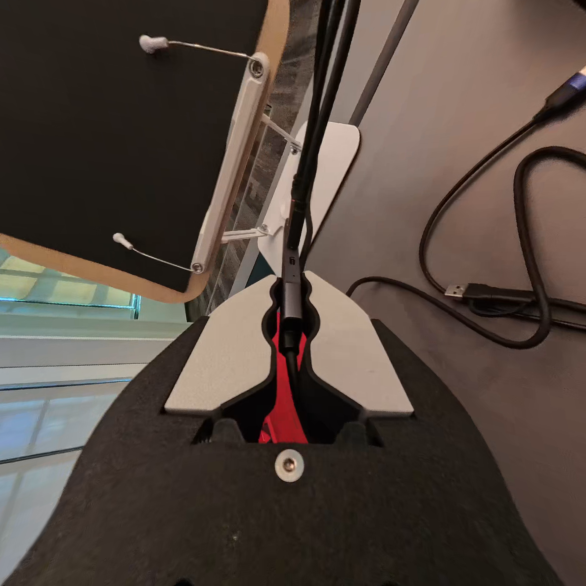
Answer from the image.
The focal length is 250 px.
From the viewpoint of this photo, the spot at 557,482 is 13.3 centimetres away.
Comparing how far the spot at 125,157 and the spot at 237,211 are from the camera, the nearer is the spot at 125,157.
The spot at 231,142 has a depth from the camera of 21.9 centimetres.
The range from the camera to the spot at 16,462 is 203.5 centimetres.
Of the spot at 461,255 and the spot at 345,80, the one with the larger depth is the spot at 345,80.
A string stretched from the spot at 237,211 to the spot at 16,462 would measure 296.1 centimetres.
